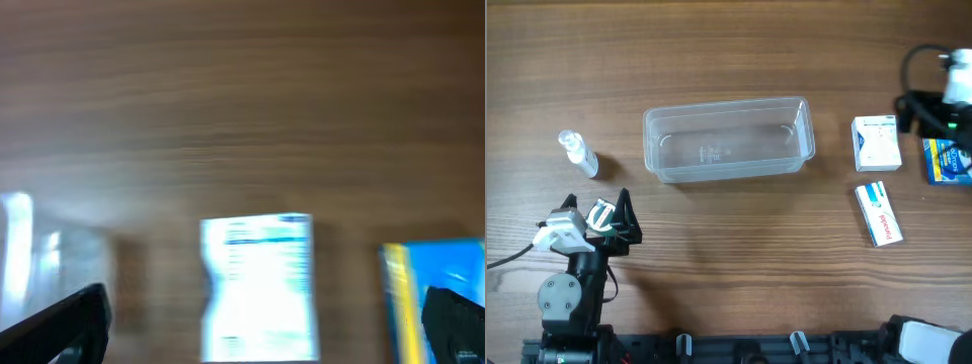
gripper has to go right for the white box @ x=259, y=288?
=> No
would 4.8 cm of forward travel leave the gripper short of the white box @ x=259, y=288
=> Yes
from the fingertips, is the blue box @ x=448, y=265 under 10 cm away
=> No
